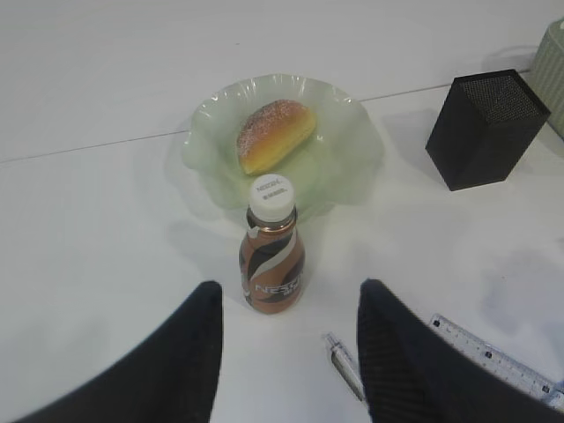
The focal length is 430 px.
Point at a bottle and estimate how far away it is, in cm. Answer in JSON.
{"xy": [271, 256], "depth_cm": 33.4}
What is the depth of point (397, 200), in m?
0.499
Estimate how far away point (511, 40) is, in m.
0.683
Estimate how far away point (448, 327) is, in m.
0.413
